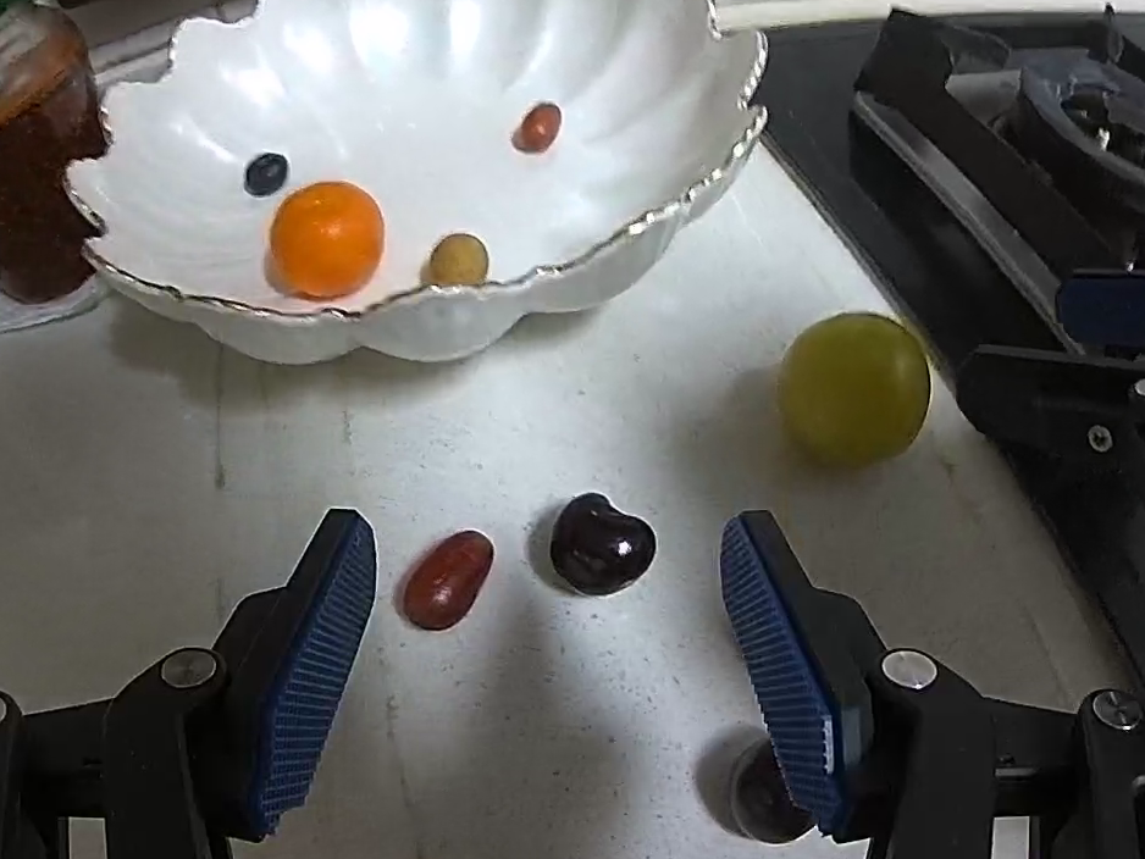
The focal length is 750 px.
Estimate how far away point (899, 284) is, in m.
0.270
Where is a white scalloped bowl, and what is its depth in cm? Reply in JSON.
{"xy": [396, 78], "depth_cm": 38.2}
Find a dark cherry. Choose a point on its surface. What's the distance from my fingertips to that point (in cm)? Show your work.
Where the fingertips would meet: at (542, 525), depth ≈ 13.1 cm
Dark cherry: at (599, 547), depth ≈ 19.3 cm
Ahead = object depth - fingertip depth = 19.3 - 13.1 = 6.2 cm
Right of the fingertips ≈ 1.5 cm
Down from the fingertips ≈ 2.3 cm
Straight-line distance = √(ahead² + right² + down²) = √(6.2² + 1.5² + 2.3²) = 6.8 cm
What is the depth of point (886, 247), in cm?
28.5
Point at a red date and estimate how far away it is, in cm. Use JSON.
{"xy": [443, 585], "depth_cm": 19.6}
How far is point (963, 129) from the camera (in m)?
0.271
